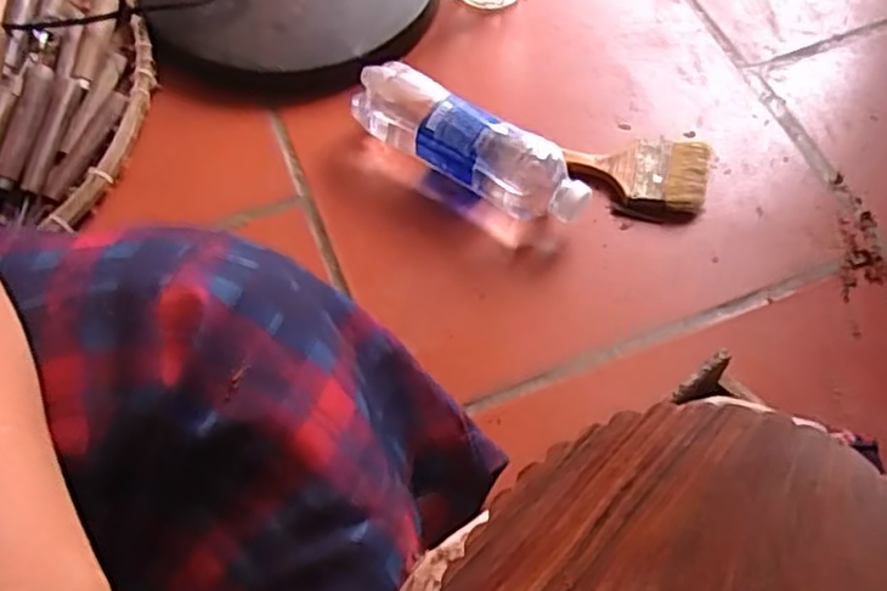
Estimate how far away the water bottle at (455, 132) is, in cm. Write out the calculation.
Edges: (358, 89), (582, 206)
Physical span ~ 20.3 cm
Apparent span = sqrt((582 - 358)**2 + (206 - 89)**2) = 253 px
Focal length ~ 780 px
Distance = focal length * physical span / apparent span = 780 * 20.3 / 253 = 62.6 cm
